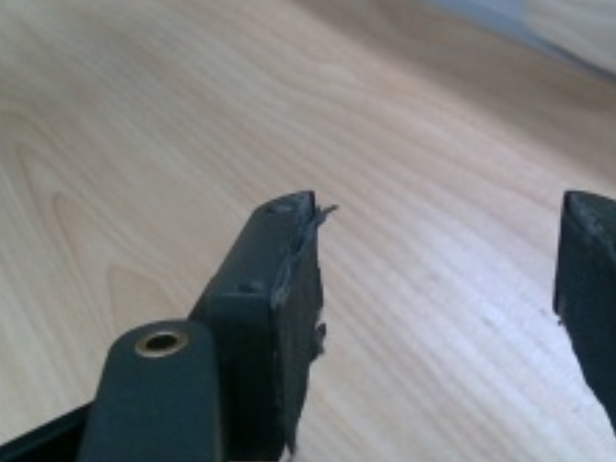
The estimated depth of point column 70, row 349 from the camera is 240 millimeters.
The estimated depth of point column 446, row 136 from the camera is 230 millimeters.
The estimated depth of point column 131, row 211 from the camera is 268 millimeters.
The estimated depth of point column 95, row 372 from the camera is 231 millimeters.
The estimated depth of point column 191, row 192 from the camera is 261 millimeters.
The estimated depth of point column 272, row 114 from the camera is 269 millimeters.
